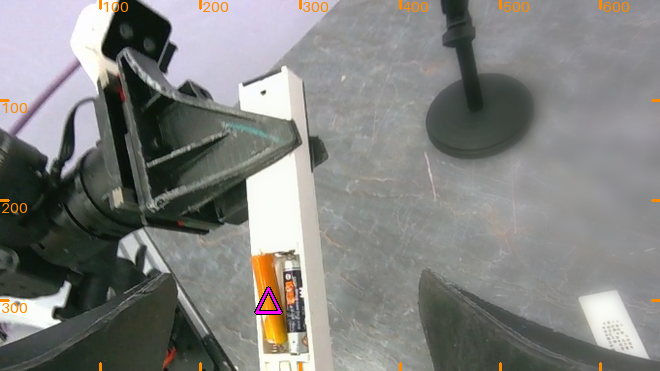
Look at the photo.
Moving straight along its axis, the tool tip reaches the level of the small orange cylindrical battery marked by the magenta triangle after 1.8 centimetres.
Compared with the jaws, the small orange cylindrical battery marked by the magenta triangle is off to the left.
